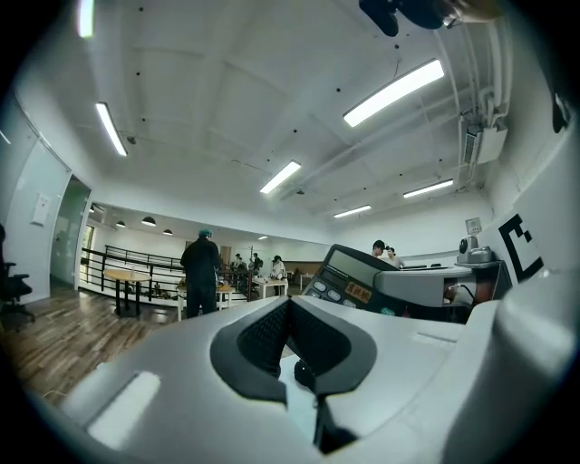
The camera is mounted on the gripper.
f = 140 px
closer to camera: the surface at x=184, y=140 or the surface at x=259, y=244?
The closer one is the surface at x=184, y=140.

What's the length of the vector from the surface at x=246, y=170 to the surface at x=270, y=184?
1.30 metres or so.

Judging by depth only, is the surface at x=246, y=170 nearer to the viewer than the surface at x=270, y=110? True or false?
false

Estimate depth: the surface at x=279, y=148.
I'd say 2.64 metres.

Is the surface at x=270, y=184 at less than 1.9 metres from the camera? True or false?
false

How long would a straight line from the surface at x=279, y=148 to the surface at x=388, y=131 be?
That's roughly 2.15 metres.

Checking: how far is the surface at x=388, y=131 from my camera right now?
Somewhere near 1.82 metres.

I'd like to know the distance between the surface at x=184, y=140 and the surface at x=270, y=110.
Just about 2.02 metres.

